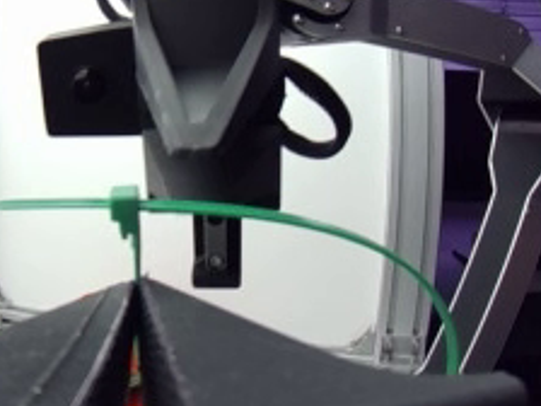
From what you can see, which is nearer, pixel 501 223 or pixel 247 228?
pixel 501 223

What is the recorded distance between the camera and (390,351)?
30.49 inches

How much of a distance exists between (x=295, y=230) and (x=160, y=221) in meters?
0.213

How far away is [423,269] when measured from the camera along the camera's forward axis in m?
0.762

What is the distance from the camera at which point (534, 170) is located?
17.02 inches

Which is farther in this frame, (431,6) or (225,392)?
(431,6)

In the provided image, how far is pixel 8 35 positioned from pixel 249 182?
81.8cm

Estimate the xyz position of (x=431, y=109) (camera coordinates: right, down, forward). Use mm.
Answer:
(225, -121, 725)

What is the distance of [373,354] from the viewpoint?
795mm

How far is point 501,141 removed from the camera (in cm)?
45.7

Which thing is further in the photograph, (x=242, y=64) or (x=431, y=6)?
(x=431, y=6)

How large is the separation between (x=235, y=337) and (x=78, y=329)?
22 mm

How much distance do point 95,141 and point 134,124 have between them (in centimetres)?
66.5

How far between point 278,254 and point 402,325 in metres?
0.216

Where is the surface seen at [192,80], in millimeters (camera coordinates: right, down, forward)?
(-23, -36, 157)

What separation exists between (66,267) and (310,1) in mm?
749

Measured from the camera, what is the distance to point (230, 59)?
168 mm

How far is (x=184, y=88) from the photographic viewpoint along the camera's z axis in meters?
0.154

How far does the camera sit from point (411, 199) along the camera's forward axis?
0.749 metres

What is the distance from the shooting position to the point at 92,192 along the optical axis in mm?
858

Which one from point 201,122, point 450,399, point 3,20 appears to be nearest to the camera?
point 450,399

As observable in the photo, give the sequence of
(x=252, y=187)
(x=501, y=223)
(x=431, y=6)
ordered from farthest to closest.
1. (x=501, y=223)
2. (x=431, y=6)
3. (x=252, y=187)

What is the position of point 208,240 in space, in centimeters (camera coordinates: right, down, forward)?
(-2.5, 1.5, 22.0)
